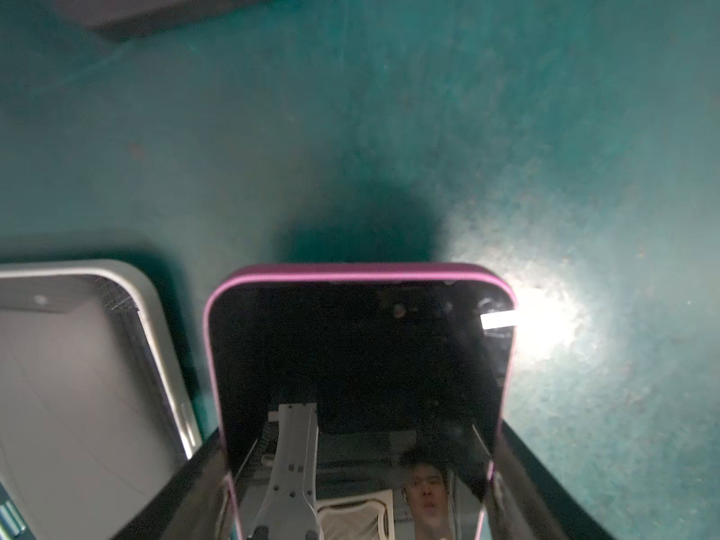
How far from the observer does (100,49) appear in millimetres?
72

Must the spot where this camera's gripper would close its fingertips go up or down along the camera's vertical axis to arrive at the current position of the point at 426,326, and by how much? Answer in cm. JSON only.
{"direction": "up", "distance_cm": 3.6}

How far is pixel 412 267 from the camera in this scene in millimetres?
68

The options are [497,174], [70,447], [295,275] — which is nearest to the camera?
[295,275]

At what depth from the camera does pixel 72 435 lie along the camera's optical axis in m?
0.10

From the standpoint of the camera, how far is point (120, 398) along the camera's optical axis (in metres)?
0.10

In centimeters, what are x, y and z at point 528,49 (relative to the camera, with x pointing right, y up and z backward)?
(4.2, 5.2, -7.5)

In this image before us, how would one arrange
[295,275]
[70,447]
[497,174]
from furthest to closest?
[70,447], [497,174], [295,275]

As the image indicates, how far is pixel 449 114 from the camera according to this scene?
0.08m

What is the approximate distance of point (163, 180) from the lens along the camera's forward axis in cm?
8.3

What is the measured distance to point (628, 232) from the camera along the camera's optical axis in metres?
0.09

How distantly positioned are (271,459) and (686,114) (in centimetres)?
13.6

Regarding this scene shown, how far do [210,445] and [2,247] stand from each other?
8.7 cm

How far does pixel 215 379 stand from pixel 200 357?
0.133 ft

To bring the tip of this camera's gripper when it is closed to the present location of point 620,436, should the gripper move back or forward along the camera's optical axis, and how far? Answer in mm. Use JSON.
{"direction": "forward", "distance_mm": 22}

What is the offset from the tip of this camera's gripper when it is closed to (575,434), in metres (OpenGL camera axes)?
(0.084, -0.010, -0.022)

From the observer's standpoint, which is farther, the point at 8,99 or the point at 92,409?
the point at 92,409

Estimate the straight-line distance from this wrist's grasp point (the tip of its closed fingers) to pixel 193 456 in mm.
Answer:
46

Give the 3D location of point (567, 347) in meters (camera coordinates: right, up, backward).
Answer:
(0.070, -0.024, -0.104)

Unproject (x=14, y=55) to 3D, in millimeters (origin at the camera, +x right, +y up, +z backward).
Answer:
(-87, 50, -72)

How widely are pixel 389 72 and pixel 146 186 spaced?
2.86 inches

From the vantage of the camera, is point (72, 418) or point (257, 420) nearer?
point (257, 420)

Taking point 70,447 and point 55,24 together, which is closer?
point 55,24

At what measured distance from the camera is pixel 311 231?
8.9 centimetres

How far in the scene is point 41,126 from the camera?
0.254ft

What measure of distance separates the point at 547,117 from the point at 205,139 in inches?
3.62

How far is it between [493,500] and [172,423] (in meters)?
0.10
